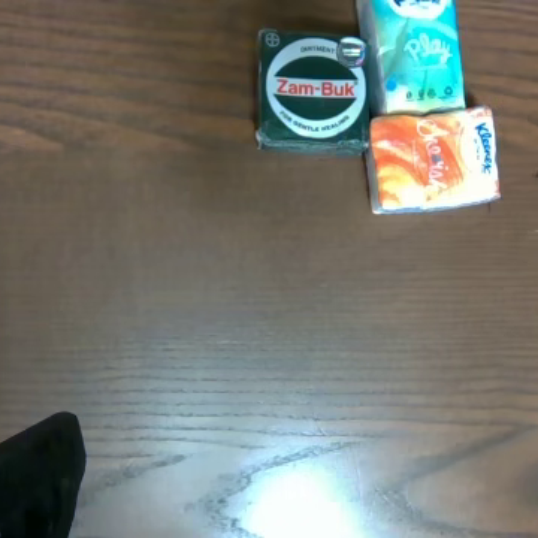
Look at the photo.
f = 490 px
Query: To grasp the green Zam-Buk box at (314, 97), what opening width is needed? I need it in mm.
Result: Looks like 60 mm.
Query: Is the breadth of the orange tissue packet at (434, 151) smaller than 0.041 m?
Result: nope
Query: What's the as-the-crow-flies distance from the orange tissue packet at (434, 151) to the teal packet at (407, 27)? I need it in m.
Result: Estimated: 0.070 m.
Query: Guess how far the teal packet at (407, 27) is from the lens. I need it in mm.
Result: Estimated at 267 mm.
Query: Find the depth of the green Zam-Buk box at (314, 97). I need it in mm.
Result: Depth: 270 mm.
